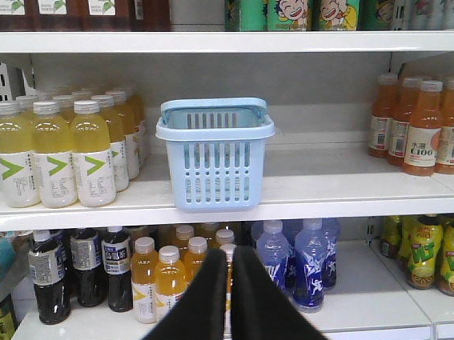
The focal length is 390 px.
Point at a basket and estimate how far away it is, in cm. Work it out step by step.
Location: (215, 136)
Opposite edges: (214, 99), (218, 209)
Apparent size = sqrt((218 - 214)^2 + (209 - 99)^2) = 110 px
True size ≈ 18.8 cm
Depth = focal length * true size / apparent size = 390 * 18.8 / 110 = 66.7 cm
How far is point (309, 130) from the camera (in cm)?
104.2
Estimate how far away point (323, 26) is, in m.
0.68
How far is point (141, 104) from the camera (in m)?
0.93
